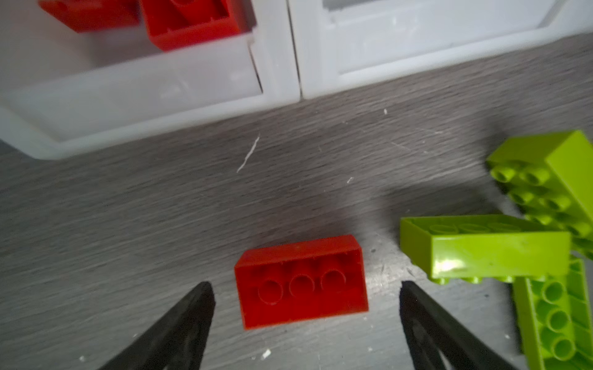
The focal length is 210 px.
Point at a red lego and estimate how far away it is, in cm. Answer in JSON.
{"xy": [301, 281], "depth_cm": 10.7}
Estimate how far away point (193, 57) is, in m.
0.075
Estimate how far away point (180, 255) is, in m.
0.125
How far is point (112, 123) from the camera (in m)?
0.086
